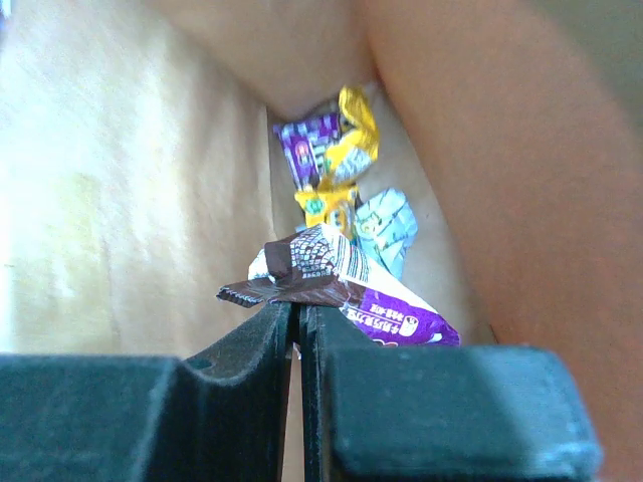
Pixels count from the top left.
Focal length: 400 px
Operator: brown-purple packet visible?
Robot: yep
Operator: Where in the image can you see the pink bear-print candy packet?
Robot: not found
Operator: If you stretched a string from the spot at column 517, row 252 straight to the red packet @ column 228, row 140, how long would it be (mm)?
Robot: red packet not found
